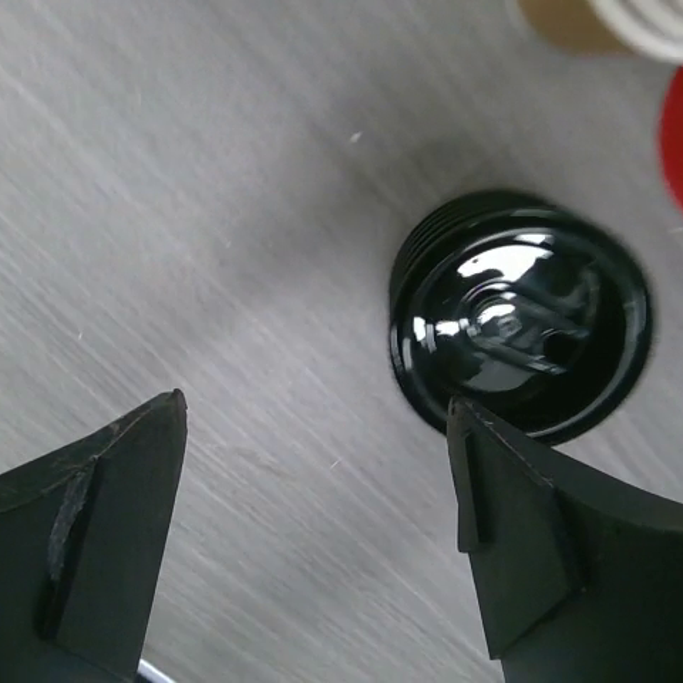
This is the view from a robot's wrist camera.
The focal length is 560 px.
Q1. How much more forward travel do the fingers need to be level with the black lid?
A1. 58 mm

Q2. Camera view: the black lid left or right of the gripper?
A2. Right

